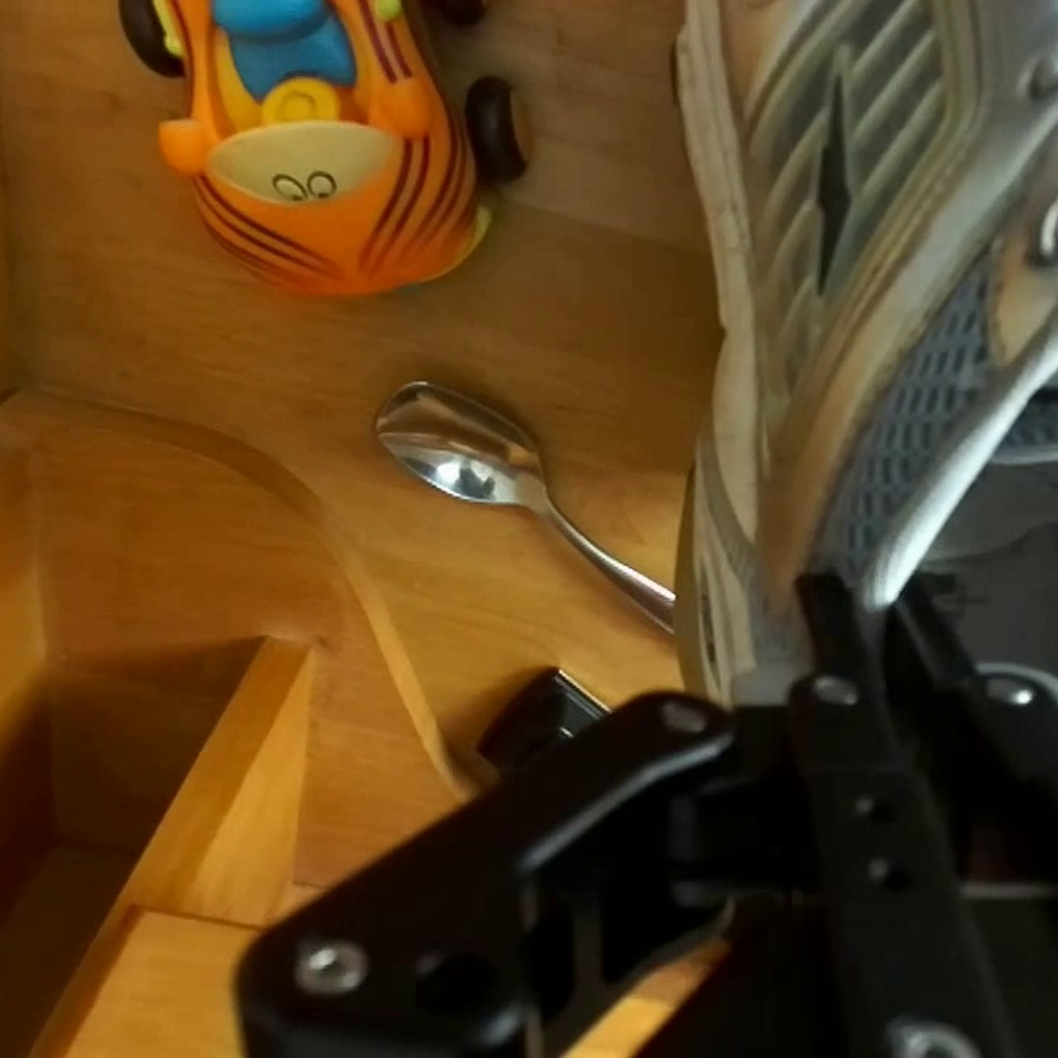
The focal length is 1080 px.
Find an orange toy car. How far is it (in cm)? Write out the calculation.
Location: (334, 163)
Edge pixels: (160, 147), (526, 147)
Size in pixels = 526 - 160 = 366 px
True size ≈ 9.8 cm
Depth = focal length * true size / size in pixels = 1080 * 9.8 / 366 = 28.9 cm
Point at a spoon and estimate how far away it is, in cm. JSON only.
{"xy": [451, 438], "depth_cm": 36.7}
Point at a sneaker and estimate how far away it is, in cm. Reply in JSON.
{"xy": [1013, 156], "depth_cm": 14.7}
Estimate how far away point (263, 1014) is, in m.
0.08
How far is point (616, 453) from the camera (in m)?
0.39
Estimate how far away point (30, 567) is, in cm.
40.5
